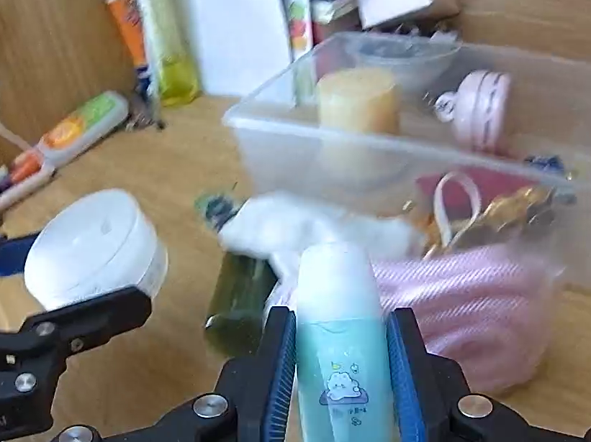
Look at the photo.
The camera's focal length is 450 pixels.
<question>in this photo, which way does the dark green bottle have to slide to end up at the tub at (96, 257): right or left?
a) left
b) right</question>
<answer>a)</answer>
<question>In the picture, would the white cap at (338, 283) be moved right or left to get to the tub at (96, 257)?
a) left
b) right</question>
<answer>a)</answer>
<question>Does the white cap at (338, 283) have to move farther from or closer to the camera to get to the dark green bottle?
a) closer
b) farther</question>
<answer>b)</answer>
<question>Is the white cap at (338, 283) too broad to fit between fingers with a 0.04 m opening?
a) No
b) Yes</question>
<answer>a)</answer>
